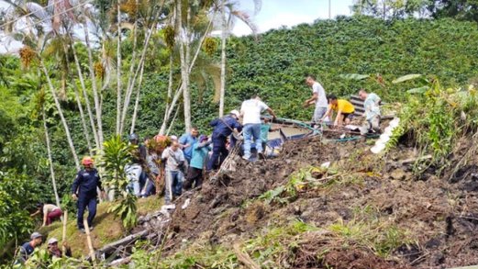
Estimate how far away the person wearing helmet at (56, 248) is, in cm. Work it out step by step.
Endpoints: (47, 247), (70, 247)
Actual size ≈ 34.4 cm
Size in the image = 70 - 47 = 23 px
Focal length ≈ 790 px
Depth = focal length * actual size / size in the image = 790 * 34.4 / 23 = 1181.6 cm
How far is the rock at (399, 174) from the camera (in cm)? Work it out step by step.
Endpoints: (389, 173), (409, 175)
Actual size ≈ 28.3 cm
Size in the image = sqrt((409 - 389)^2 + (175 - 173)^2) = 20 px
Depth = focal length * actual size / size in the image = 790 * 28.3 / 20 = 1117.8 cm
